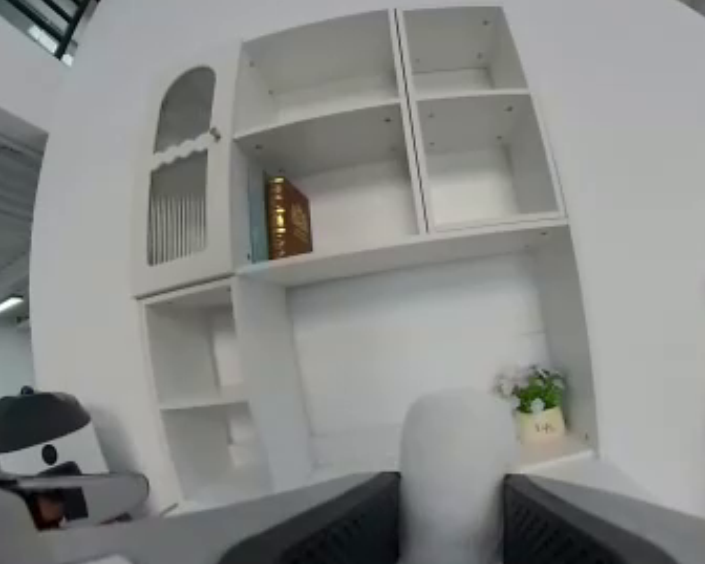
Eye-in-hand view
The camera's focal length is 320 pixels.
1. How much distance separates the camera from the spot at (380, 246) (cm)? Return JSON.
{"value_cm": 61.4}
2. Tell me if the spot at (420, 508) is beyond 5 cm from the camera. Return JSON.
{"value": true}
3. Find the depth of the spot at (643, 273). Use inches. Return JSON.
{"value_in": 26.5}
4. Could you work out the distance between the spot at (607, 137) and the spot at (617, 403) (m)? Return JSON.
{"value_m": 0.838}
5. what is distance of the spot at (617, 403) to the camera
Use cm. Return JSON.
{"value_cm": 64.7}
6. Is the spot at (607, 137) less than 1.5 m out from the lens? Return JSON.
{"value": true}
